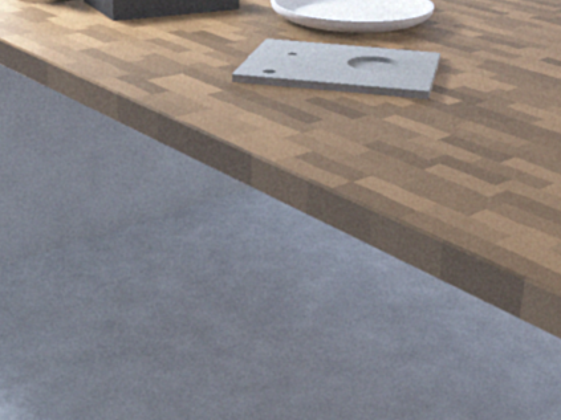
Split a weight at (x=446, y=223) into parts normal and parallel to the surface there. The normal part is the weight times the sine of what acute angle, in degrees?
90°
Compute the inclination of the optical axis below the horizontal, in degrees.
25°
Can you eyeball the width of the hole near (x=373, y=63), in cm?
5 cm
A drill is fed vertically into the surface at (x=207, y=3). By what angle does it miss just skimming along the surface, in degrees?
0°
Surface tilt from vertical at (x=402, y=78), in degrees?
90°
